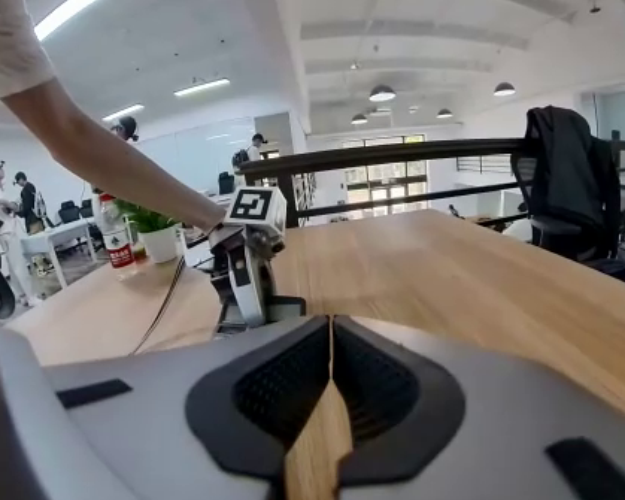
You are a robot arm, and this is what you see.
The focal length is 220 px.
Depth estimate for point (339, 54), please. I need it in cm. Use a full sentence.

The camera is separated from point (339, 54) by 391 centimeters.

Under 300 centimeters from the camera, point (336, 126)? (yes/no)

No.

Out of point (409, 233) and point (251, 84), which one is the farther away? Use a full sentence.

Of the two, point (409, 233) and point (251, 84), the farther is point (251, 84).

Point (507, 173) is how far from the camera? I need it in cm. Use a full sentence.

The distance between the lens and point (507, 173) is 471 centimeters.

